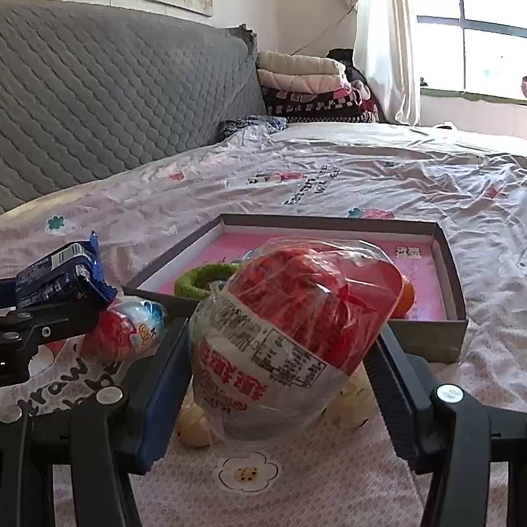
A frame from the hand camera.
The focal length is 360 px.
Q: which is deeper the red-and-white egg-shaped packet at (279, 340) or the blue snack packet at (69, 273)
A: The blue snack packet.
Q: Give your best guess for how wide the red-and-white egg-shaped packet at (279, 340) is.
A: About 4.6 cm.
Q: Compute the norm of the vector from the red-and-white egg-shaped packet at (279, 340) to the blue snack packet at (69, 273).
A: About 13.4 cm.
